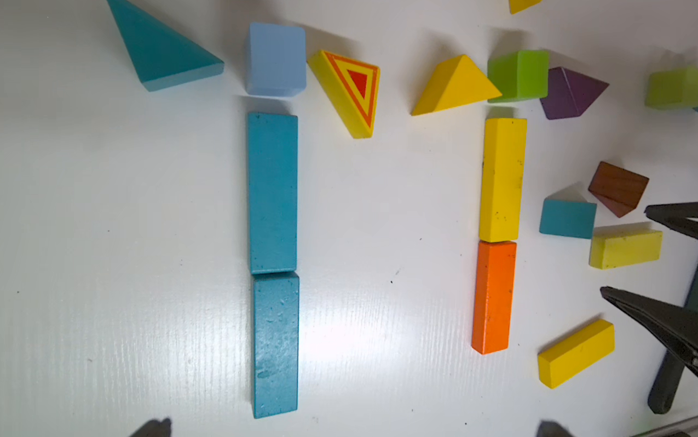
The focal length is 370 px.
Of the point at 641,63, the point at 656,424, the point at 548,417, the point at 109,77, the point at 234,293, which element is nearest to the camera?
the point at 109,77

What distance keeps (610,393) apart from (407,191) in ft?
1.156

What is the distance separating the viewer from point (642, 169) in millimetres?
368

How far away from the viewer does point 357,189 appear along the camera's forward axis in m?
0.256

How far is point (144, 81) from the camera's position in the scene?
0.179 metres

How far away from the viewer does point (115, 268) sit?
20.9 centimetres

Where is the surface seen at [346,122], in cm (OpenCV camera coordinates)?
(-0.2, -5.8, 24.3)

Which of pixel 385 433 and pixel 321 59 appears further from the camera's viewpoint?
pixel 385 433

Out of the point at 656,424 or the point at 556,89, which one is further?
the point at 656,424

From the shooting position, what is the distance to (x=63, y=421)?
20.9cm

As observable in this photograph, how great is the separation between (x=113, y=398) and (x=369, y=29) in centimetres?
26.7

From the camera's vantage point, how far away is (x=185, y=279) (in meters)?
0.223

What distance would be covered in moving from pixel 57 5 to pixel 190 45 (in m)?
0.068

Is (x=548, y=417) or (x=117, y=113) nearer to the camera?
(x=117, y=113)

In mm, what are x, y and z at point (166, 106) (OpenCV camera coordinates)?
(-101, -58, 207)

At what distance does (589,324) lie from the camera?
373 millimetres

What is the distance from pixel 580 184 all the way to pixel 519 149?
0.098 meters

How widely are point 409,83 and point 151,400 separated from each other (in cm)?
25.7

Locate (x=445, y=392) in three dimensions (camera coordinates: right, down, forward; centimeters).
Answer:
(8.4, 14.2, 31.3)

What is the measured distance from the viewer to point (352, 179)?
9.99 inches

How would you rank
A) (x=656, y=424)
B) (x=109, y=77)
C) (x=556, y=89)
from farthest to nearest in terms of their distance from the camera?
(x=656, y=424), (x=556, y=89), (x=109, y=77)

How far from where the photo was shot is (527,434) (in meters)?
0.361

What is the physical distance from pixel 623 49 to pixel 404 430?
0.370 meters
